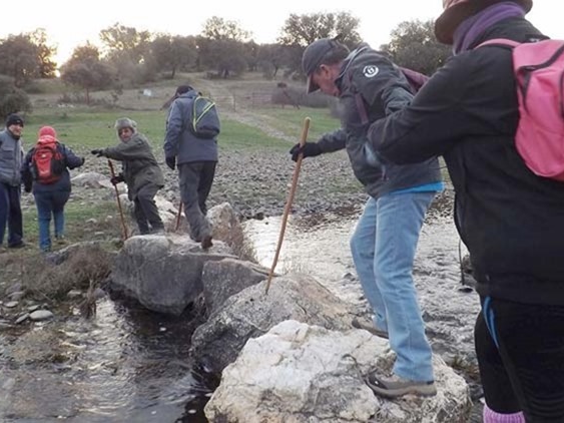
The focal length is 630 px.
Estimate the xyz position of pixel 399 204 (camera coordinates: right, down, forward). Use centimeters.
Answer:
(76, -4, 411)

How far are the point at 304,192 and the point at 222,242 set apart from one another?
32.0 feet

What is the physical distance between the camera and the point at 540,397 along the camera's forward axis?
2491mm

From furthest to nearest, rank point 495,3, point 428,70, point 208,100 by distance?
point 428,70 → point 208,100 → point 495,3

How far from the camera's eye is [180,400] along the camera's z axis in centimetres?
567

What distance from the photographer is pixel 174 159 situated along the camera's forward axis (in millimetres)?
8725

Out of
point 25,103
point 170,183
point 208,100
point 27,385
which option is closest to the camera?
point 27,385

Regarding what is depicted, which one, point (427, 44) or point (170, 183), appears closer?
point (170, 183)

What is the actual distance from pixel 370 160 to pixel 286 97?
1911 inches

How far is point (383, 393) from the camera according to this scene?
4.33 metres

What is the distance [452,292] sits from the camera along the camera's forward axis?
9.15 m

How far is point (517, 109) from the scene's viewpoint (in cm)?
229

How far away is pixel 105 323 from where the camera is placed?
750 centimetres

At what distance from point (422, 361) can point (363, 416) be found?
0.55 meters

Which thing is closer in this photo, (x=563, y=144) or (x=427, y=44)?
(x=563, y=144)

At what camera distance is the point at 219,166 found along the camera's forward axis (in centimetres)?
2157

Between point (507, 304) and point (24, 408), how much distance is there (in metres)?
4.48

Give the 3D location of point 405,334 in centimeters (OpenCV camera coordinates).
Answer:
(80, 80, 413)

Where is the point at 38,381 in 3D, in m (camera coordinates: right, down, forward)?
(-2.28, 1.59, 5.92)

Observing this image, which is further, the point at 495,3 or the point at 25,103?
the point at 25,103

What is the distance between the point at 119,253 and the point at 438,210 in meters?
10.2

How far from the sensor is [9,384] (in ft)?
19.2

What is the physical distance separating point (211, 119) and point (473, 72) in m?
6.54
